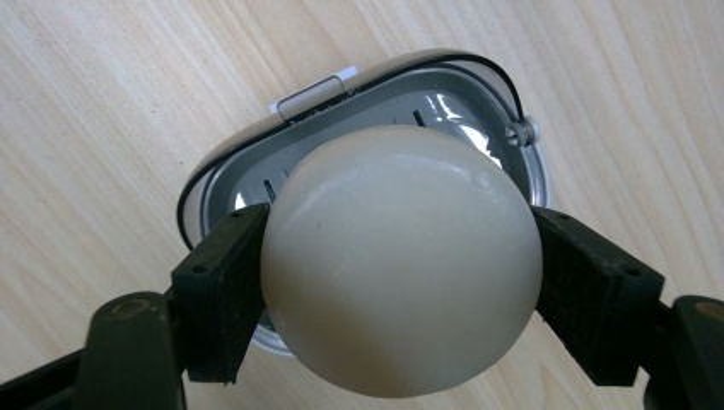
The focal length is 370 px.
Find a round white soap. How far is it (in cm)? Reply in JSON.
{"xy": [403, 265], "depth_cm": 7.6}
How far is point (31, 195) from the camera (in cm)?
17.5
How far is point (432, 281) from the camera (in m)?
0.077
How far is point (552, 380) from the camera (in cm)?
20.9
